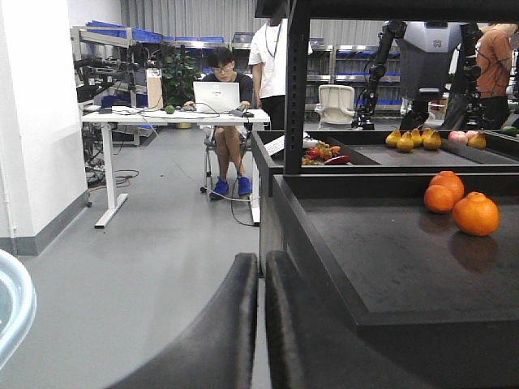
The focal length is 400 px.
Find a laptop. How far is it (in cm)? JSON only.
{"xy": [216, 96], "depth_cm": 285.5}
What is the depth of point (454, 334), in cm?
49.2
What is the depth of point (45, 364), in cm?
149.2
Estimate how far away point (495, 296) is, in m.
0.67
